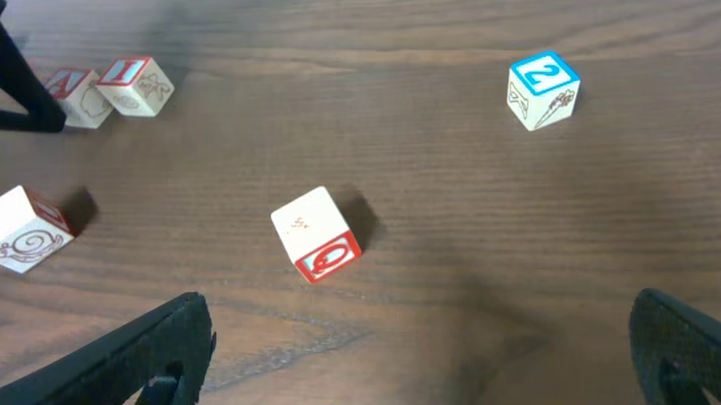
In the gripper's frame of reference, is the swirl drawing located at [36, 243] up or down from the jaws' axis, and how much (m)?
0.064 meters down
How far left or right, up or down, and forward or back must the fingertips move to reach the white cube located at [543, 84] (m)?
0.070 meters right, then 0.014 meters up, then 0.164 meters forward
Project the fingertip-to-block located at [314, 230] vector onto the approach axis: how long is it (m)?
0.102 meters
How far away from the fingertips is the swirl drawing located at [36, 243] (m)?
0.249 meters
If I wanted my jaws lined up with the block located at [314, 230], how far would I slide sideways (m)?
0.048 meters left
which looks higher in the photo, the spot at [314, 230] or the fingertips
the spot at [314, 230]
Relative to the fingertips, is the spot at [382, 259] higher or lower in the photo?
higher
